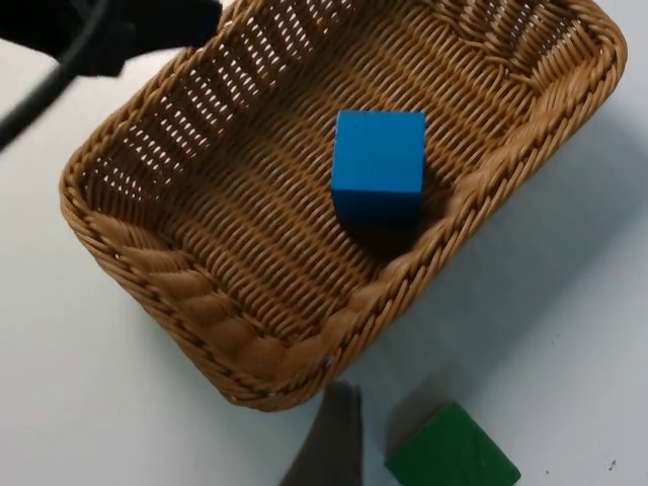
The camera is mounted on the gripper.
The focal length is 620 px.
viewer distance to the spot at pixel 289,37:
40 centimeters
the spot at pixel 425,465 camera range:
31 centimeters
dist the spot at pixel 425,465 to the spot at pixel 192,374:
15 centimeters
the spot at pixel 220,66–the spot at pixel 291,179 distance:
8 centimeters
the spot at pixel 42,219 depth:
42 centimeters
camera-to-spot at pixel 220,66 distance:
38 centimeters
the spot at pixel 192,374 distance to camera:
38 centimeters
